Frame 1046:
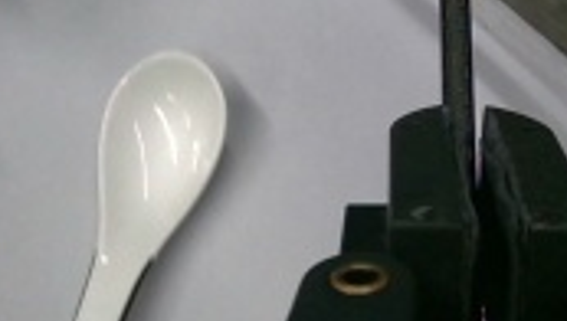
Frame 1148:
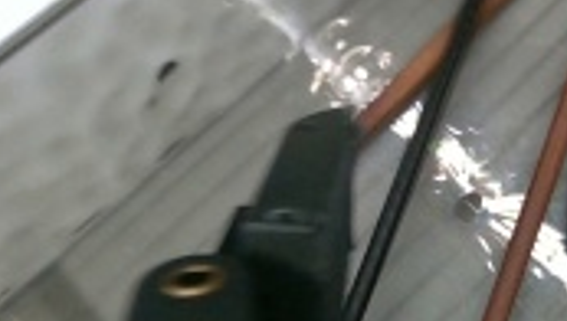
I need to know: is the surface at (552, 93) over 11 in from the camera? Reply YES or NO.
NO
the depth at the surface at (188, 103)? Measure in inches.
8
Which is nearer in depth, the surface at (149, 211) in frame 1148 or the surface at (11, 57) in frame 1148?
surface at (11, 57) in frame 1148
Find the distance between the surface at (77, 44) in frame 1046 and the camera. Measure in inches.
11
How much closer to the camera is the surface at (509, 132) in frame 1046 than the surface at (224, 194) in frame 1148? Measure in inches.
5
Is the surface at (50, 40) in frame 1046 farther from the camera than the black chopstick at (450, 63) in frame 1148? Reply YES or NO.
YES
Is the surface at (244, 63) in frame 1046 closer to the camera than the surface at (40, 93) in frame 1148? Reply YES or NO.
NO
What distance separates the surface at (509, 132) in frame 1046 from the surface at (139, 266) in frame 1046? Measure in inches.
6
